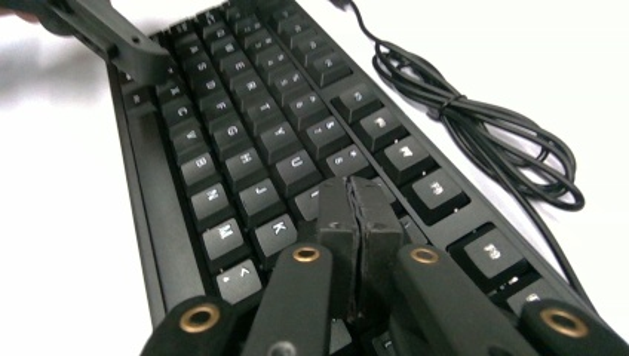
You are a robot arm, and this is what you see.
| pixel (377, 111) depth (from camera) (mm) | 143 |
| pixel (183, 43)-pixel (316, 160) closer to camera | pixel (316, 160) |
| farther from camera (pixel (524, 295) vs pixel (106, 73)) | pixel (106, 73) |
| range to pixel (401, 285) (mm) | 68 |
| pixel (408, 282) z-depth (mm) | 64 |
